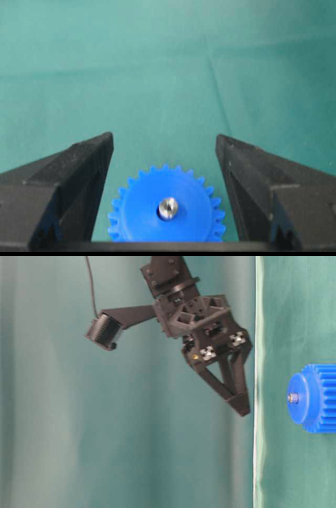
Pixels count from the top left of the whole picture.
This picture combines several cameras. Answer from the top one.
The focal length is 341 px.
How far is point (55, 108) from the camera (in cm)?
31.5
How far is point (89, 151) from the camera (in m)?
0.124
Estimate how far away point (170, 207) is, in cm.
21.0
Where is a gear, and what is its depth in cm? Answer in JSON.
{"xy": [142, 210], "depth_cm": 21.8}
